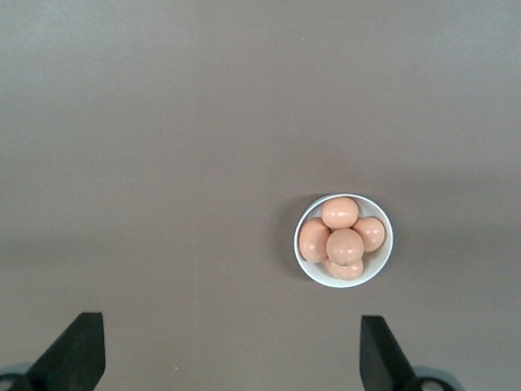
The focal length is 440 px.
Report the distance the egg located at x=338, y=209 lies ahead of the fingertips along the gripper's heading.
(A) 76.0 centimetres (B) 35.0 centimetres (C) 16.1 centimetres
(B) 35.0 centimetres
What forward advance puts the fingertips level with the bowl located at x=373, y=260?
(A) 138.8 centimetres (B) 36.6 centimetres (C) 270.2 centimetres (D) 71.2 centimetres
(B) 36.6 centimetres
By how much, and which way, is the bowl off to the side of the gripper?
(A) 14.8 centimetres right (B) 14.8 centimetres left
(A) 14.8 centimetres right
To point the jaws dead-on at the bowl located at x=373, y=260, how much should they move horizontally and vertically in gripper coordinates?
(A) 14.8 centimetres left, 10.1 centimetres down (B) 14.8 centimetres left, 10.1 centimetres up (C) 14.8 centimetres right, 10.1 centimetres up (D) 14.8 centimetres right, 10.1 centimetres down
(D) 14.8 centimetres right, 10.1 centimetres down
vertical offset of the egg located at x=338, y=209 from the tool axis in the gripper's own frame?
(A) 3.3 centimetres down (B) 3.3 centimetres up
(A) 3.3 centimetres down
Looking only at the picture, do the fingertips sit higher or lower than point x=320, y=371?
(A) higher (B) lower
(A) higher
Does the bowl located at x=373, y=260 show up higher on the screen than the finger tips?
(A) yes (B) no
(A) yes
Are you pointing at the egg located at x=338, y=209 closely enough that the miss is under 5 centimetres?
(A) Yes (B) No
(B) No
